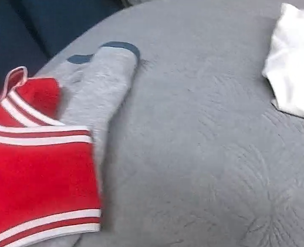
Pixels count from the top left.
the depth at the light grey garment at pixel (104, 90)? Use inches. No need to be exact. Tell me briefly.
Roughly 9 inches.
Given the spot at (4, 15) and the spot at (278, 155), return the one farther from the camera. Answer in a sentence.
I'd go with the spot at (4, 15).
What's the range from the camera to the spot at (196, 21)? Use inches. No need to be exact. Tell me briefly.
14 inches from the camera.
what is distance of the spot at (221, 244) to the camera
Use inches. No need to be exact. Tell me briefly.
Depth: 5 inches.
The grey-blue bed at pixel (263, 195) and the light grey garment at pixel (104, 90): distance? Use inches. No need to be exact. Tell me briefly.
6 inches
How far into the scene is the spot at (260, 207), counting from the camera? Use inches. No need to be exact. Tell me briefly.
Maybe 6 inches.
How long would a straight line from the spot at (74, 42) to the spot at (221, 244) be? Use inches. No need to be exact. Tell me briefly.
Best guess: 17 inches.
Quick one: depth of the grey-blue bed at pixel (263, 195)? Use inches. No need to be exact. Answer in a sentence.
That's 6 inches.
